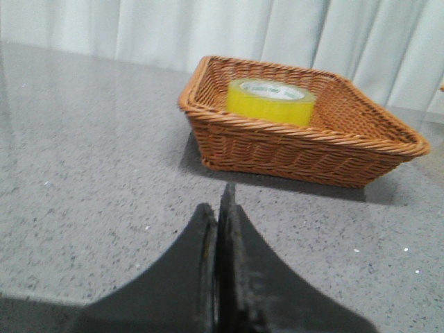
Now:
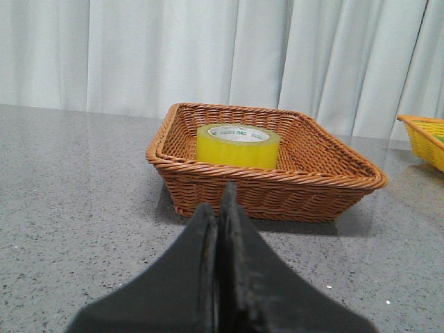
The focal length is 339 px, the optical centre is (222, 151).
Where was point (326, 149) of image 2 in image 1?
[362, 113]
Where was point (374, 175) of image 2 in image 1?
[415, 142]
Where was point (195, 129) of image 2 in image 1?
[224, 84]
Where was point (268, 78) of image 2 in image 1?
[304, 36]
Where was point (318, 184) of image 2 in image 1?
[355, 146]
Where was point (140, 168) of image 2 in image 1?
[168, 119]
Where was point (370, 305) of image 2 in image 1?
[399, 272]
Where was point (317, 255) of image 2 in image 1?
[345, 219]
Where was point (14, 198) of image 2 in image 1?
[44, 136]
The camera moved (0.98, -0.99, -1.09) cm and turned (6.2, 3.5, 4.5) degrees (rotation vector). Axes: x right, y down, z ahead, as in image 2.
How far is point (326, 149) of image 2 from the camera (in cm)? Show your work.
In image 1: (362, 113)
Lens distortion: small
Without the rotation = (362, 113) rotated by (-6.2, -3.5, -4.5) degrees = (335, 141)
Shift in x = 335 − 326 = 9 px, too small to triangulate
Depth ≈ 46.8 cm
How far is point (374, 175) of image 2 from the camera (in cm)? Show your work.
In image 1: (415, 142)
Lens distortion: small
Without the rotation = (415, 142) rotated by (-6.2, -3.5, -4.5) degrees = (389, 165)
Shift in x = 389 − 374 = 15 px
Pixels from centre = 389 − 222 = 167 px
Depth = (focal length × move right − pixels from centre × move ahead) ÷ shift = (339 × 0.98 − 167 × (-1.09)) ÷ 15 = (332.22 − (-182.03)) ÷ 15 = 514.25 ÷ 15 = 34.3 cm
